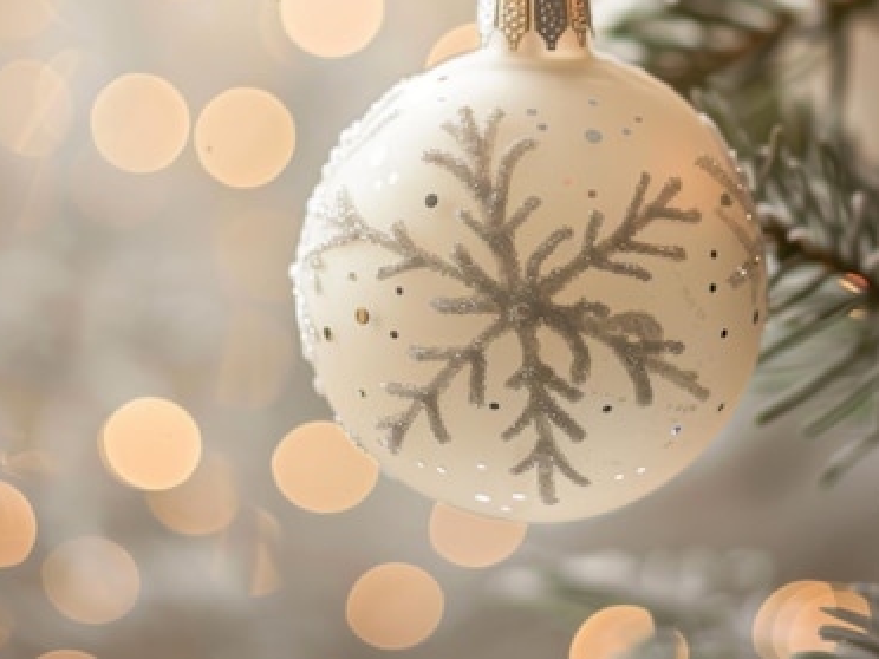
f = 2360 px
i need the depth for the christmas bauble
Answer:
35.4 centimeters
